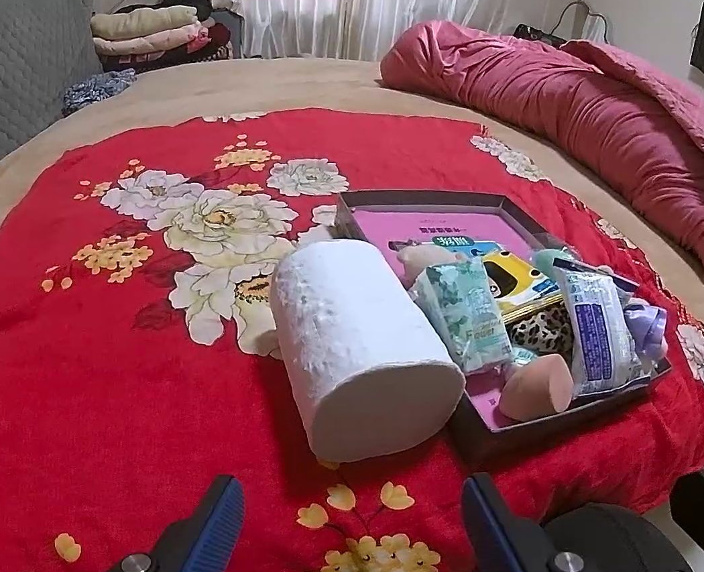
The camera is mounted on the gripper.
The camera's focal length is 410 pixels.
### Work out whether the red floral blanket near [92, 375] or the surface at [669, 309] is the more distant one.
The surface at [669, 309].

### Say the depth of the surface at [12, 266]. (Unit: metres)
Roughly 0.348 metres.

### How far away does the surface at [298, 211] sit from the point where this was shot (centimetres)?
Roughly 46.6 centimetres.

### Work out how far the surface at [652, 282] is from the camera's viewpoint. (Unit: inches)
Roughly 18.3 inches.

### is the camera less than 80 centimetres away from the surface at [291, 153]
Yes.

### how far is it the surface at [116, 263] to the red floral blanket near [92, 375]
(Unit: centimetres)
Roughly 14.2 centimetres.

